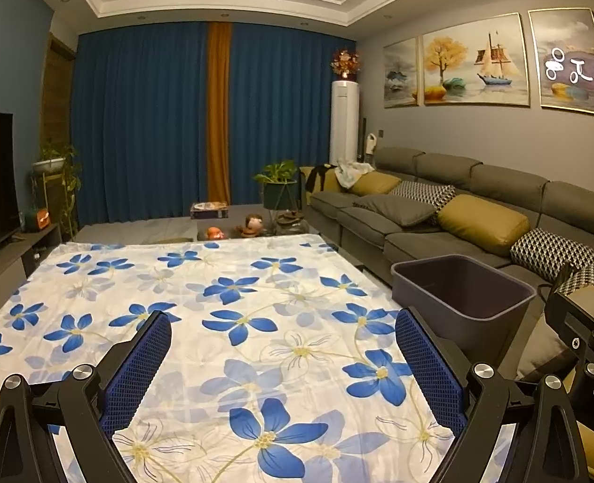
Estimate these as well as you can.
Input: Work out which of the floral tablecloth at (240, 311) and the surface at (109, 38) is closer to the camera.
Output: The floral tablecloth at (240, 311)
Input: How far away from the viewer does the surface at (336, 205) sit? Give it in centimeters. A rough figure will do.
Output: ~242 centimeters
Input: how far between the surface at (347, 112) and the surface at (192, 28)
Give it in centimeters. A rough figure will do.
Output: ~219 centimeters
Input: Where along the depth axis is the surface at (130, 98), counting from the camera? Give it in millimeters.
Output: ~2585 millimeters
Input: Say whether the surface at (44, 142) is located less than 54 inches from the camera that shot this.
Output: Nope
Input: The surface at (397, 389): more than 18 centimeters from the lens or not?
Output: Yep
